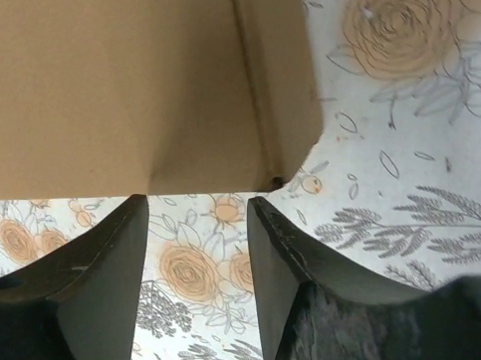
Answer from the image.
Relative to the TCP, is the cardboard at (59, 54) off to the right? Return a boolean.
Answer: false
Would the hand remain short of the cardboard following a 0.03 m forward move along its axis? Return a boolean.
Answer: true
